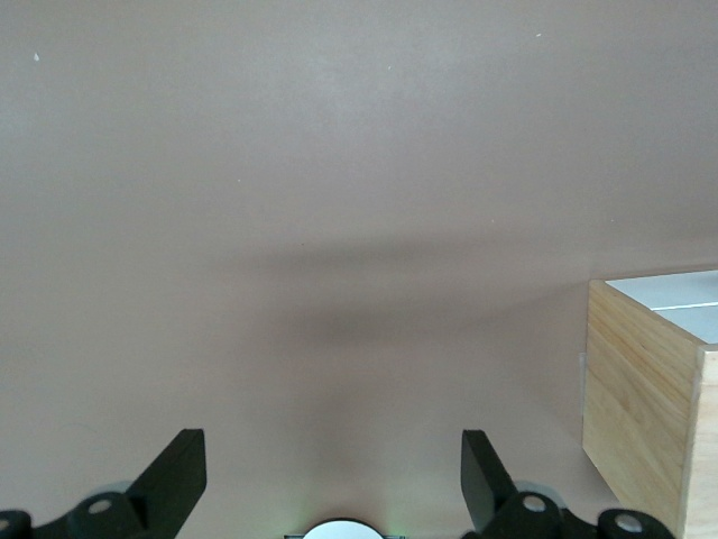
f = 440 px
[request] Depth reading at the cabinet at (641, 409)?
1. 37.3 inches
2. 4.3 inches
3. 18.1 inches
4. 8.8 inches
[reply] 3
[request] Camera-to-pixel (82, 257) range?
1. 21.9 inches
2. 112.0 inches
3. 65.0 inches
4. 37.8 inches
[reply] 1
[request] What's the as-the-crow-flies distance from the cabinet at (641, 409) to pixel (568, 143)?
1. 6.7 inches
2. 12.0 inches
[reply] 2
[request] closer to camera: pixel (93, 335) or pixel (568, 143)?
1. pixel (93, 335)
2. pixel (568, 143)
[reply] 2
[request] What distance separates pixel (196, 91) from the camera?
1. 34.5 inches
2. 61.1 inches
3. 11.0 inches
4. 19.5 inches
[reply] 4
